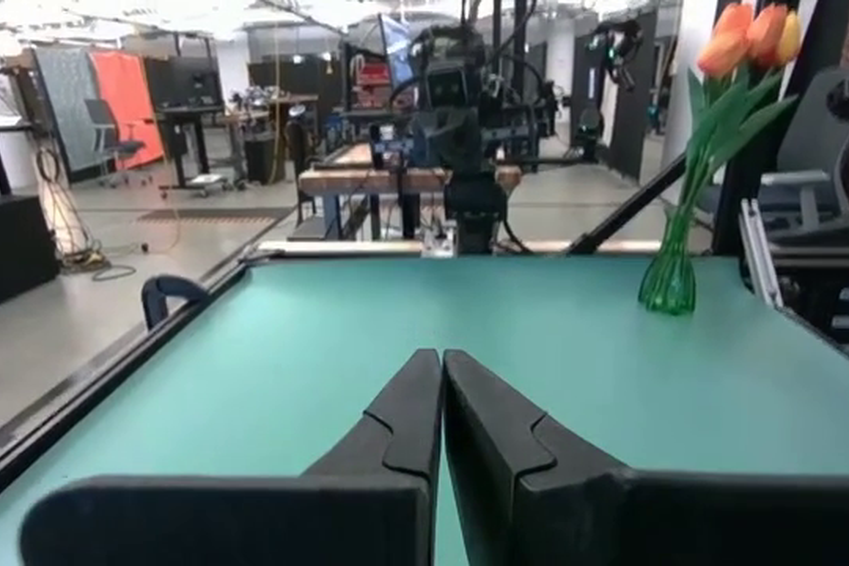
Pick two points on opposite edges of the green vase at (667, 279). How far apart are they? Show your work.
Physical size ~ 11.1 cm
Edges: (667, 222), (667, 313)
Apparent size = 313 - 222 = 91 px
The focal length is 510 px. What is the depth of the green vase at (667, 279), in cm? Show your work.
Distance = focal length * physical size / apparent size = 510 * 11.1 / 91 = 62.2 cm
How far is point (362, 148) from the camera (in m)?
2.356
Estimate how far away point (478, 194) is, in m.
0.721
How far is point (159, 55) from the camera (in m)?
5.266
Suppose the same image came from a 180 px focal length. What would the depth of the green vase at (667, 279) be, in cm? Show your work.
Distance = focal length * physical size / apparent size = 180 * 11.1 / 91 = 22.0 cm
